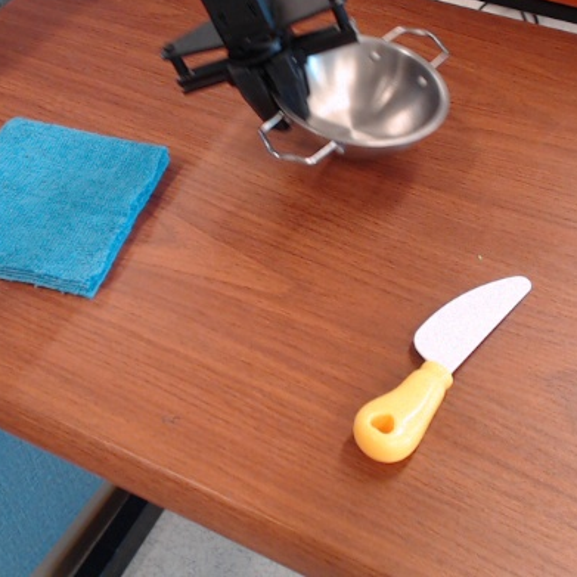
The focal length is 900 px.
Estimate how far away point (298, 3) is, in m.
0.458
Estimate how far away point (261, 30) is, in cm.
45.3
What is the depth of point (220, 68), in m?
0.478
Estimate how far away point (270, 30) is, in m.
0.453
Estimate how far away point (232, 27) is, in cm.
45.1
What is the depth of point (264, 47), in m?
0.475
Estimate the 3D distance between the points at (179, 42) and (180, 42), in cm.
0.1
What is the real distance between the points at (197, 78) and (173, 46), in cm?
2.1
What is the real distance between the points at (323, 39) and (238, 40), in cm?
4.5
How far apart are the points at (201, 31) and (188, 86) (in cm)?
3.1
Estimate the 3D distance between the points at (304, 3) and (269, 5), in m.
0.019
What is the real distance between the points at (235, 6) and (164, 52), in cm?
5.4
